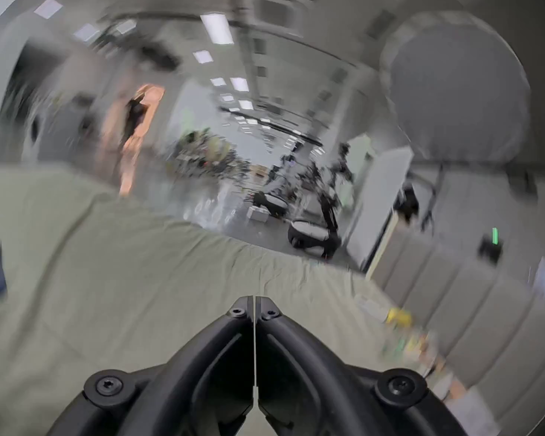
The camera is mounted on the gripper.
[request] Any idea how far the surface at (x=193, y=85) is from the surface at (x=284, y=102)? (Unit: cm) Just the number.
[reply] 272.0
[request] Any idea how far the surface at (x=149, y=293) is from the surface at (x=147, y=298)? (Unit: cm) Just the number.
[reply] 2.3
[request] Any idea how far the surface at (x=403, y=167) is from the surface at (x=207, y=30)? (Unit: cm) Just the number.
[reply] 446.3
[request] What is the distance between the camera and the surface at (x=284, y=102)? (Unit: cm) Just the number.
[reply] 507.2
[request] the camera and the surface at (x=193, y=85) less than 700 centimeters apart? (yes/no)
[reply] Yes.
